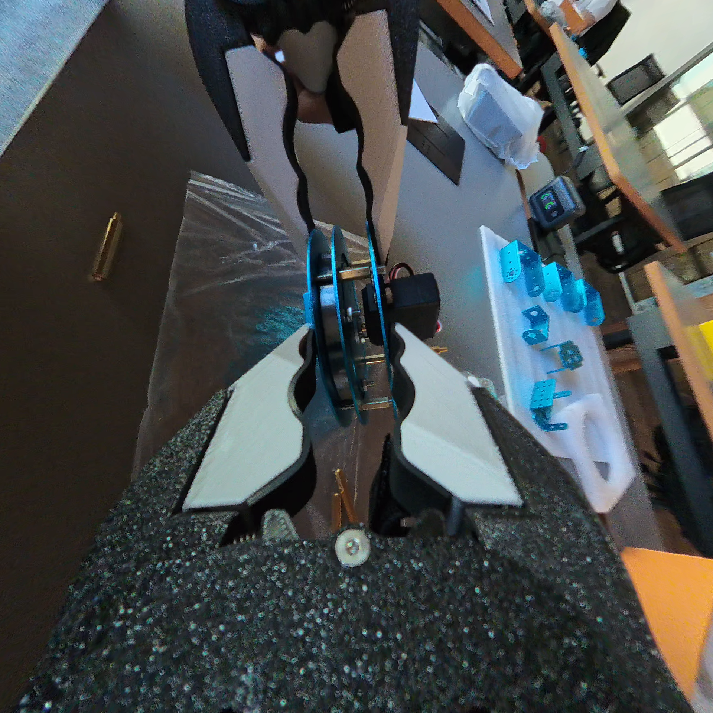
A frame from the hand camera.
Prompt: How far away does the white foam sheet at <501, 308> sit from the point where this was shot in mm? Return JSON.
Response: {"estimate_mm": 389}

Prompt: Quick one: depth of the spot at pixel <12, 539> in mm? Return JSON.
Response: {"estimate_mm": 126}

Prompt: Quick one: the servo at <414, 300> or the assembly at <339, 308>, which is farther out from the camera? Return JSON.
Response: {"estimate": "servo"}

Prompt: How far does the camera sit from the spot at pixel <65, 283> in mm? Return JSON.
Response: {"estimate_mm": 163}

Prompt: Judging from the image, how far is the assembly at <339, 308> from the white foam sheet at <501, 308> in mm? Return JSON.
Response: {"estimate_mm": 325}

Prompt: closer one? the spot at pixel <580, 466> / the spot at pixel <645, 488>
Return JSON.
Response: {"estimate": "spot at pixel <580, 466>"}

